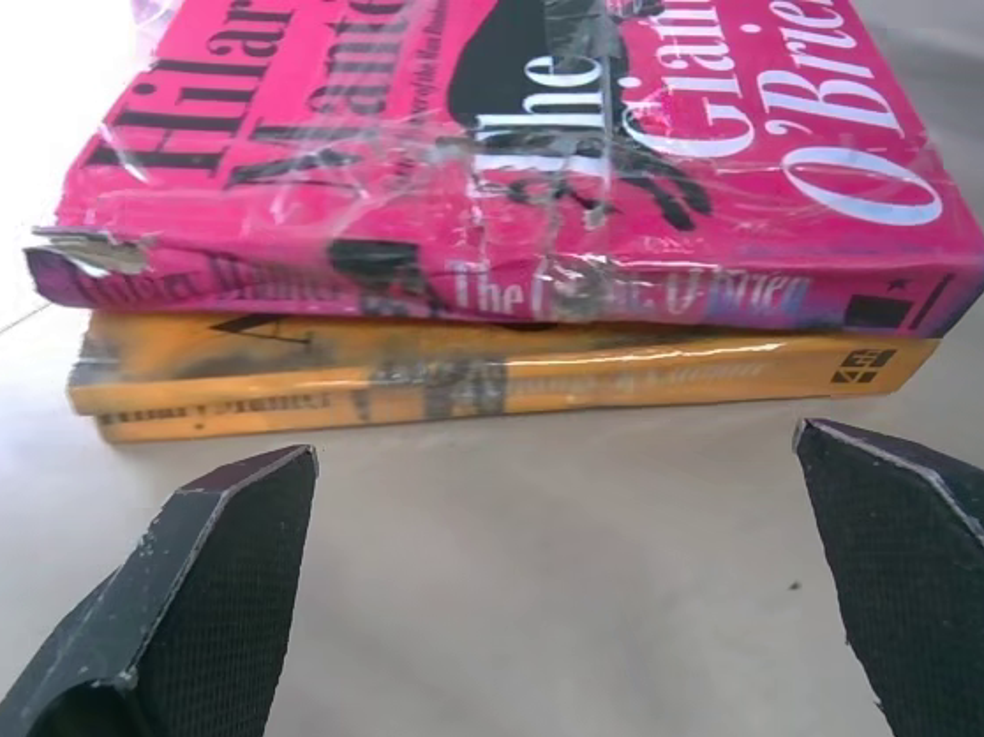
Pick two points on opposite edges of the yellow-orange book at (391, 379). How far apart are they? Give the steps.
Physical size ≈ 19.6 cm
Opposite edges: (69, 379), (909, 379)
Apparent size = 909 - 69 = 840 px
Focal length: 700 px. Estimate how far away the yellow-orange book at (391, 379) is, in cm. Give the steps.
Distance from the camera = focal length · physical size / apparent size = 700 · 19.6 / 840 = 16.3 cm
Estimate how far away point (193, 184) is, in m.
0.154
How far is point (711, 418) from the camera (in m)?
0.170
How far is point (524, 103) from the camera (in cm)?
17.6
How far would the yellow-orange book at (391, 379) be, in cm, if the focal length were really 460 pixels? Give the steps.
Distance from the camera = focal length · physical size / apparent size = 460 · 19.6 / 840 = 10.7 cm
